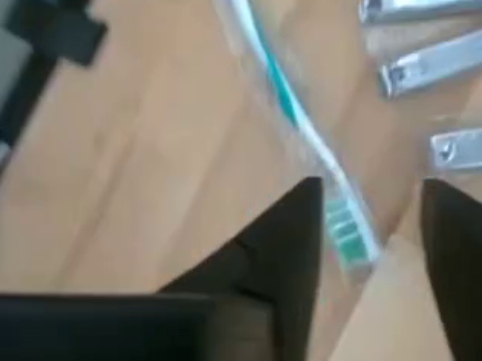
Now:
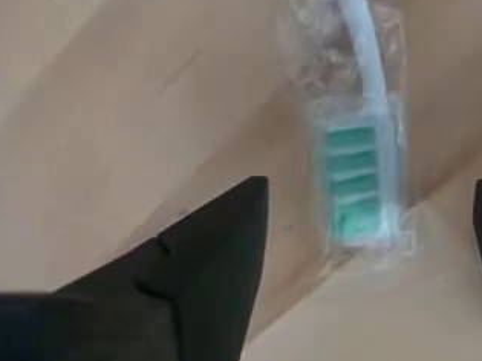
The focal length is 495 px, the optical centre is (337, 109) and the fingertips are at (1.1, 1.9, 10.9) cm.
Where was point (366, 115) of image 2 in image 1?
[343, 193]
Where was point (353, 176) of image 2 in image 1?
[342, 225]
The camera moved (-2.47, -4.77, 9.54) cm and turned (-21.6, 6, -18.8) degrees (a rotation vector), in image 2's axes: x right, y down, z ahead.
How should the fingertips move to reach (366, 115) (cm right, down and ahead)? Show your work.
In image 1: (343, 193)
Lens distortion: small
Without the rotation = (343, 193) rotated by (21.6, -6, 18.8) degrees = (294, -4)
Disparity in y = -4 − 115 = -119 px
Pixels from centre = -4 − 109 = -113 px
Depth = (focal length × move down − pixels from centre × move ahead) ÷ disparity = (495 × (-4.77) − (-113) × 9.54) ÷ (-119) = (-2361.15 − (-1078.02)) ÷ (-119) = -1283.13 ÷ (-119) = 10.8 cm
Right of the camera = (x − centre x) × depth ÷ focal length = (366 − 337) × 10.8 ÷ 495 = 0.6 cm
Down from the camera = (y − centre y) × depth ÷ focal length = (115 − 109) × 10.8 ÷ 495 = 0.1 cm
From the fingertips = (right, down, depth) − fingertips = (0.6, 0.1, 10.8) − (1.1, 1.9, 10.9) = (-0.5, -1.8, -0.1) cm
Between the fingers? maybe
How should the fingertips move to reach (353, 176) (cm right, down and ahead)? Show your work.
In image 1: (342, 225)
Lens distortion: small
Without the rotation = (342, 225) rotated by (21.6, -6, 18.8) degrees = (284, 26)
Disparity in y = 26 − 176 = -150 px
Pixels from centre = 26 − 109 = -83 px
Depth = (focal length × move down − pixels from centre × move ahead) ÷ disparity = (495 × (-4.77) − (-83) × 9.54) ÷ (-150) = (-2361.15 − (-791.82)) ÷ (-150) = -1569.33 ÷ (-150) = 10.5 cm
Right of the camera = (x − centre x) × depth ÷ focal length = (353 − 337) × 10.5 ÷ 495 = 0.3 cm
Down from the camera = (y − centre y) × depth ÷ focal length = (176 − 109) × 10.5 ÷ 495 = 1.4 cm
From the fingertips = (right, down, depth) − fingertips = (0.3, 1.4, 10.5) − (1.1, 1.9, 10.9) = (-0.8, -0.5, -0.4) cm
Between the fingers? yes
